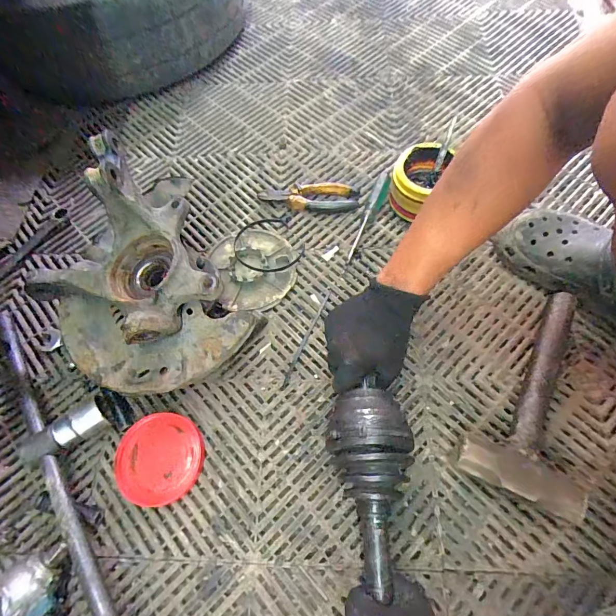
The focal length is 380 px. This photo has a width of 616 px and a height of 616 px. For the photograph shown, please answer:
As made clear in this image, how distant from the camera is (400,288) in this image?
39.6 centimetres

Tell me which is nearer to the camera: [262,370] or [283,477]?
[283,477]

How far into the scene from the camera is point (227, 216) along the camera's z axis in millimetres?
608

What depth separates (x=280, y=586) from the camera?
40.0 cm

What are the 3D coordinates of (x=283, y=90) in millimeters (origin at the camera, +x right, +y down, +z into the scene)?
(-46, -411, 717)

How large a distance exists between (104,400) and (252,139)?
1.557ft

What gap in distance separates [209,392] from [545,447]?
41.0cm

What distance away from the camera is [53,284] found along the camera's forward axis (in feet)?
1.449

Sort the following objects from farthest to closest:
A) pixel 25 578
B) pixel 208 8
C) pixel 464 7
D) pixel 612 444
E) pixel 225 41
pixel 464 7
pixel 225 41
pixel 208 8
pixel 612 444
pixel 25 578

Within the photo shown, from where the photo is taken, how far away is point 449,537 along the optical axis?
41.0cm

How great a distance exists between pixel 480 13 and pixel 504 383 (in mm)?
768

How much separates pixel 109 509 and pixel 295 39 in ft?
2.833

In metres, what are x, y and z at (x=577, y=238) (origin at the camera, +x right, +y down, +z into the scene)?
(0.346, -0.089, 0.487)

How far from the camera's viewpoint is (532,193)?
34.9cm

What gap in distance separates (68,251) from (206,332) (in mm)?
321

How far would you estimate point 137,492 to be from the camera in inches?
17.02

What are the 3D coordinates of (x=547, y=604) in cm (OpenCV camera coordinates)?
(23.9, 29.5, 37.8)

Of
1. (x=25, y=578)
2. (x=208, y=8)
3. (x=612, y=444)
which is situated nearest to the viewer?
(x=25, y=578)

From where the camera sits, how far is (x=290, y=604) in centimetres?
39.3

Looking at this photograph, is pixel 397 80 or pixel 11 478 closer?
pixel 11 478

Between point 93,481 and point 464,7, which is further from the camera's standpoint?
point 464,7

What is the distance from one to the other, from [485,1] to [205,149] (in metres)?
0.667

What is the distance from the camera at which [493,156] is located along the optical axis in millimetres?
326
